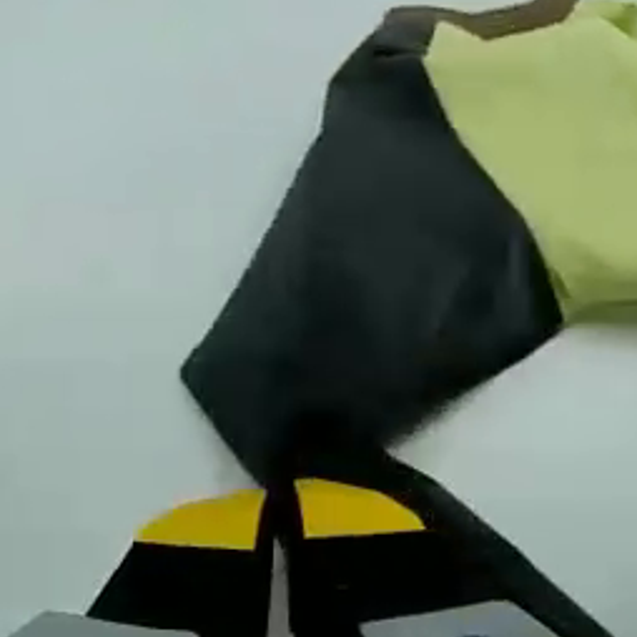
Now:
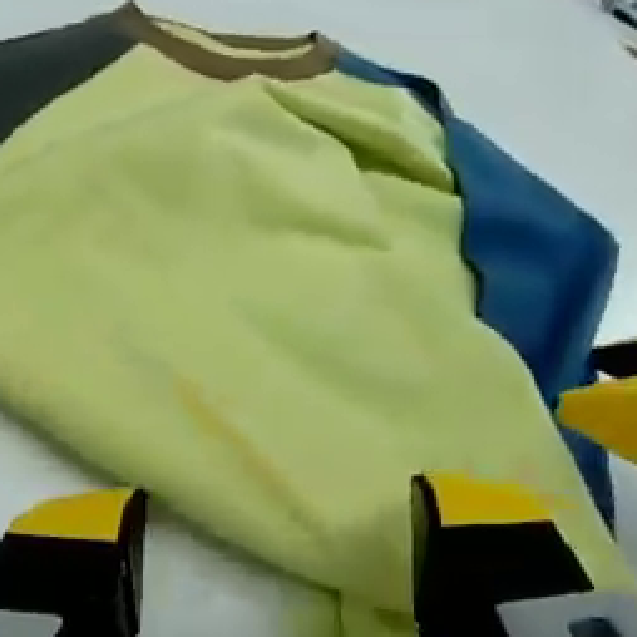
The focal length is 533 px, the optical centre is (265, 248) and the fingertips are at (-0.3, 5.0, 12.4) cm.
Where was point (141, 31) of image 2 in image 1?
[435, 15]
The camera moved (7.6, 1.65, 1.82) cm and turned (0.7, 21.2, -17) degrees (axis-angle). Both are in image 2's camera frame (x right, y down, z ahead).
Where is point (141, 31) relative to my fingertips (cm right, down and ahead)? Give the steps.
Match in image 1: (435, 15)
Lens distortion: too large to triangulate
Depth ~ 25.9 cm
Right of the camera ~ -6.5 cm
Down from the camera ~ -11.4 cm
From the fingertips = (right, down, depth) - fingertips = (-6.5, -11.4, 25.9) - (-0.3, 5.0, 12.4) = (-6.2, -16.4, 13.5) cm
Between the fingers? no
